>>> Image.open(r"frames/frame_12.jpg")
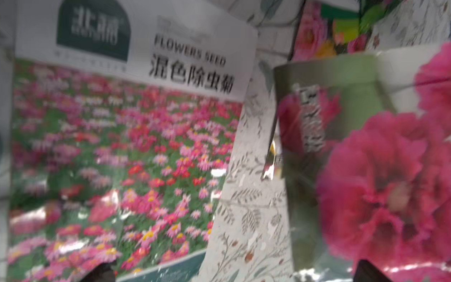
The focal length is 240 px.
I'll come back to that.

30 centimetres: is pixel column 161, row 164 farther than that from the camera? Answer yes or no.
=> No
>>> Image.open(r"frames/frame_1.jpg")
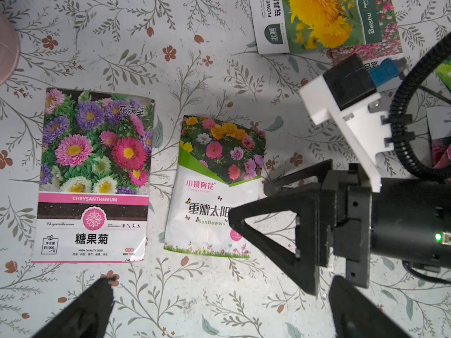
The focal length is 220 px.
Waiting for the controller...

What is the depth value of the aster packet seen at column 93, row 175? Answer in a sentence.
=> The aster packet seen at column 93, row 175 sits 23.6 centimetres from the camera.
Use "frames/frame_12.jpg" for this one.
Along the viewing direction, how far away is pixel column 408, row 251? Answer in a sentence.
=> Measured from the camera, pixel column 408, row 251 is 10.4 centimetres away.
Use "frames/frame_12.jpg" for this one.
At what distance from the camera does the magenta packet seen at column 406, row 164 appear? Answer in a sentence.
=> The magenta packet seen at column 406, row 164 lies at roughly 10.0 centimetres from the camera.
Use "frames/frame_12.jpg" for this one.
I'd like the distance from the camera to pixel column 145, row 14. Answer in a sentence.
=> From where the picture was taken, pixel column 145, row 14 is about 10.6 centimetres away.
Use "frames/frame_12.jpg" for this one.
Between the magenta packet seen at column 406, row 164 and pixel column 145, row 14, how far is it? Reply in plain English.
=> Straight-line distance, pixel column 145, row 14 to the magenta packet seen at column 406, row 164: 12.8 centimetres.
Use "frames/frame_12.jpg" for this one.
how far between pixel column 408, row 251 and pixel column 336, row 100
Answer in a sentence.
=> From pixel column 408, row 251 to pixel column 336, row 100 it is 7.0 centimetres.
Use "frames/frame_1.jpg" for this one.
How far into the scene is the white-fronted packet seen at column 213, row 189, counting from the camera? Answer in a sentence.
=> The range from the camera to the white-fronted packet seen at column 213, row 189 is 26.2 centimetres.
